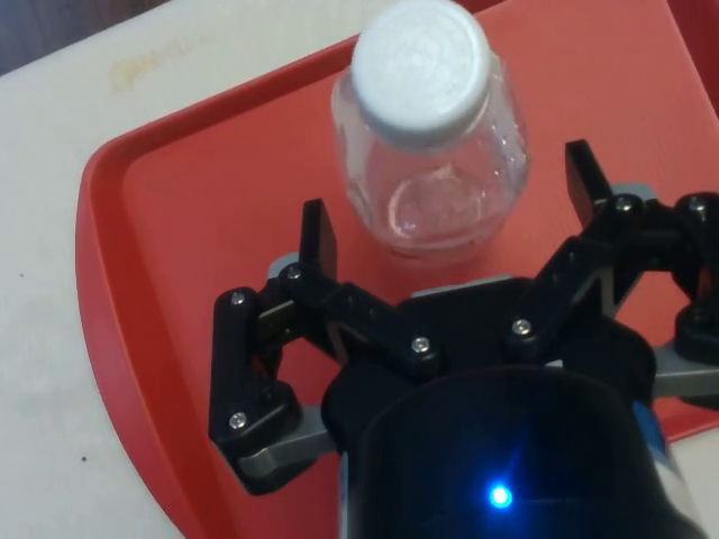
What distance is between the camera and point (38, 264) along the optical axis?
0.413 metres

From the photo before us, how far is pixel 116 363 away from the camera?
1.213 feet

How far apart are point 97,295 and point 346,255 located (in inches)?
5.44

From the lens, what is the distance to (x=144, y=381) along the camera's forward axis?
372 millimetres

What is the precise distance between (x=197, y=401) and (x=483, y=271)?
0.179 meters

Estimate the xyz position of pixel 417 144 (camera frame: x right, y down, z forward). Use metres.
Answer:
(0.013, -0.032, 0.159)

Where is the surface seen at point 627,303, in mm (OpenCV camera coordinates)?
(142, 12, 368)

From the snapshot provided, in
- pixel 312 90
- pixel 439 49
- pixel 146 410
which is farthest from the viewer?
pixel 312 90

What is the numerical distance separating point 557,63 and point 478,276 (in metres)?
0.124

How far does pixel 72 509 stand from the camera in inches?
15.87

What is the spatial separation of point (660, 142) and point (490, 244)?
0.340 feet

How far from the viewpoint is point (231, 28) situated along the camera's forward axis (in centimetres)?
40.4

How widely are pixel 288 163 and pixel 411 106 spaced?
24.9 centimetres

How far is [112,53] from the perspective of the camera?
41.4 cm

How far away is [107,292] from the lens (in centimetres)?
37.5

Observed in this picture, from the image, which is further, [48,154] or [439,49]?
[48,154]

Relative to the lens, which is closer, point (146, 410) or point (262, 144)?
point (146, 410)

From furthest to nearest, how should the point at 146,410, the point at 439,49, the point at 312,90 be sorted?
the point at 312,90, the point at 146,410, the point at 439,49

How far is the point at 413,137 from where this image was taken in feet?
0.513

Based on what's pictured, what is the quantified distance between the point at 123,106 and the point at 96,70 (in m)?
0.029

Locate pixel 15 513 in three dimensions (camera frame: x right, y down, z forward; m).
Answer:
(-0.205, 0.137, 0.408)

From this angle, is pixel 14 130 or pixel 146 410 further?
pixel 14 130

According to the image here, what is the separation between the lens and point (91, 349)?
1.222 ft
